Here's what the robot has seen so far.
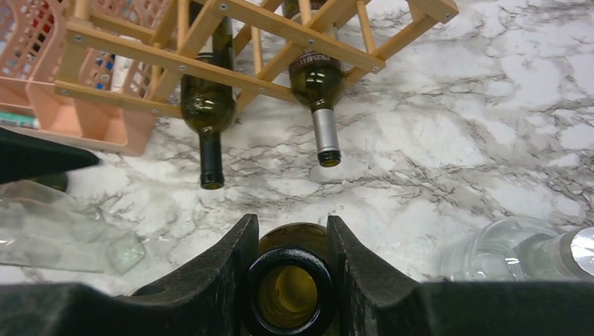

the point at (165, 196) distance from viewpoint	53.3 centimeters.
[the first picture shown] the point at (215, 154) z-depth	44.5 centimeters.
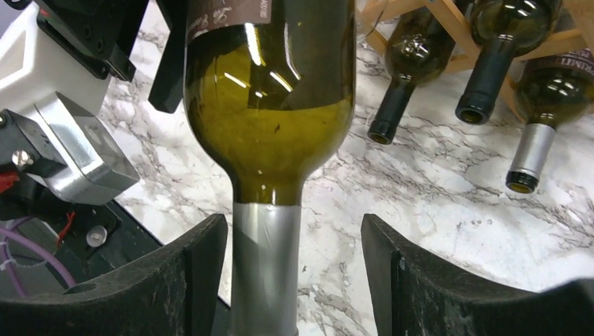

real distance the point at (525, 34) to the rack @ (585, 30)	4.6 centimeters.
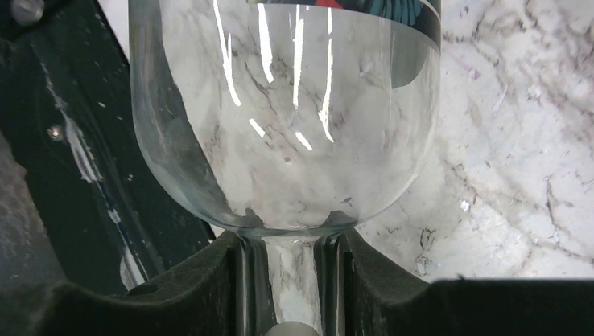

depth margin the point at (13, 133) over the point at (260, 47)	20.1 centimeters.
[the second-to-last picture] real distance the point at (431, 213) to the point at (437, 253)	4.9 centimeters.
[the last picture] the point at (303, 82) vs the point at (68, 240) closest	The point at (303, 82).
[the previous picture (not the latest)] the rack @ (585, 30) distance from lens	28.9 centimeters.
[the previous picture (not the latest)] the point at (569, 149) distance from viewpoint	41.9 centimeters.
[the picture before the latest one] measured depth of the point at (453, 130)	45.2 centimeters.
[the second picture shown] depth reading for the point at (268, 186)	13.6 centimeters.
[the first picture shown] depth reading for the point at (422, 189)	47.2 centimeters.
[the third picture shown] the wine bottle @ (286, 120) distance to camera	8.9 centimeters.
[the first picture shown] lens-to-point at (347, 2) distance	35.8 centimeters.
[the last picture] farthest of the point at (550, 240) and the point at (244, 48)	The point at (550, 240).
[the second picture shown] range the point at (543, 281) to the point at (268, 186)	39.7 centimeters.
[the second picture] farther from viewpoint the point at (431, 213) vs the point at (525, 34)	The point at (431, 213).
